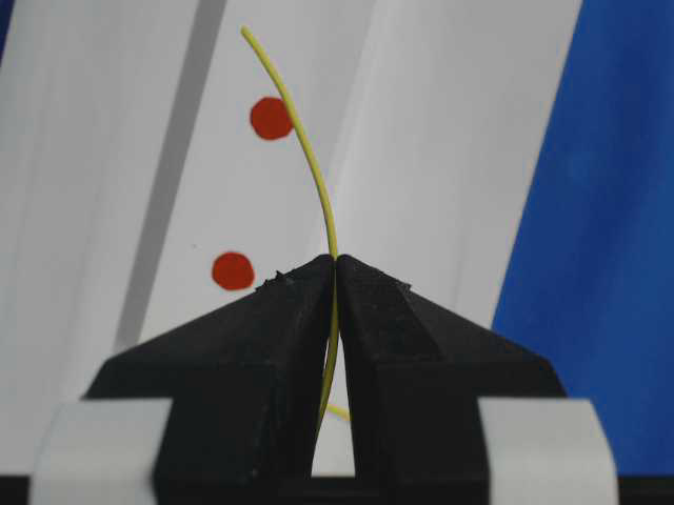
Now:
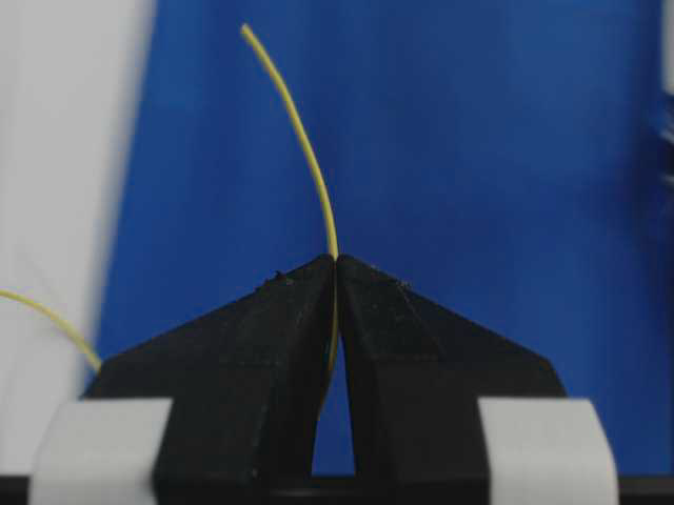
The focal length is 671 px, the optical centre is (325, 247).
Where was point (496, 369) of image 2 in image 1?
on the gripper
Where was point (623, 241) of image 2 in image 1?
out of view
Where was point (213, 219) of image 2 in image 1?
[591, 307]
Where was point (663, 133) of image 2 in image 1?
out of view
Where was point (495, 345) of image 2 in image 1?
on the gripper
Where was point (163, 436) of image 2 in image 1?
on the gripper
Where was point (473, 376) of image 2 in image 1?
on the gripper
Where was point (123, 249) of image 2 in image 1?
[499, 327]
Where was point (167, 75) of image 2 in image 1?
[577, 141]
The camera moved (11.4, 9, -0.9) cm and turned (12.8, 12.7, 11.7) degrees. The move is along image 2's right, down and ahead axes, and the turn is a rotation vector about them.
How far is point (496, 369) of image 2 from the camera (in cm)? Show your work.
Same point in image 1: it moves with the camera, so can't triangulate
Depth by eye: about 7.6 cm
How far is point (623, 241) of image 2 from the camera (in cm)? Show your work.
Same point in image 1: out of view, so can't triangulate
Depth by eye: about 37.8 cm
